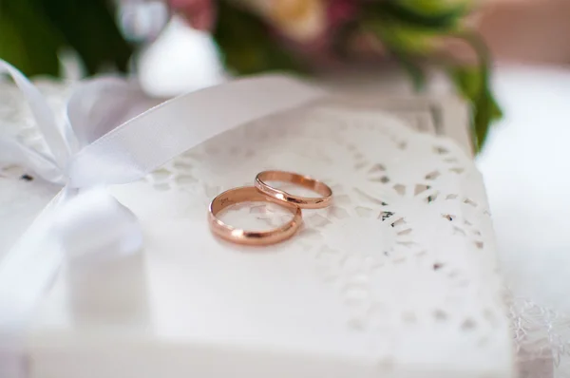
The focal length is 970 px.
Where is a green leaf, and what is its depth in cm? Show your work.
Position in the image: (477, 88)
Edge pixels: (468, 32), (482, 147)
Apparent size = √((482 − 468)² + (147 − 32)²) = 116 px
Real size ≈ 4.2 cm
Depth = focal length × real size / apparent size = 970 × 4.2 / 116 = 35.1 cm
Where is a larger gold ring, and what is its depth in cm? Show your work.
Position in the image: (251, 235)
Edge pixels: (210, 211), (298, 227)
Apparent size = √((298 − 210)² + (227 − 211)²) = 89 px
Real size ≈ 2.1 cm
Depth = focal length × real size / apparent size = 970 × 2.1 / 89 = 22.9 cm
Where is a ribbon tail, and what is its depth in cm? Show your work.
Position in the image: (182, 130)
Edge pixels: (70, 172), (313, 86)
Apparent size = √((313 − 70)² + (172 − 86)²) = 258 px
Real size ≈ 6.6 cm
Depth = focal length × real size / apparent size = 970 × 6.6 / 258 = 24.8 cm
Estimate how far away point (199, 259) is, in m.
0.223
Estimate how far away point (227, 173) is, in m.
0.259
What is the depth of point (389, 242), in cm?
23.0
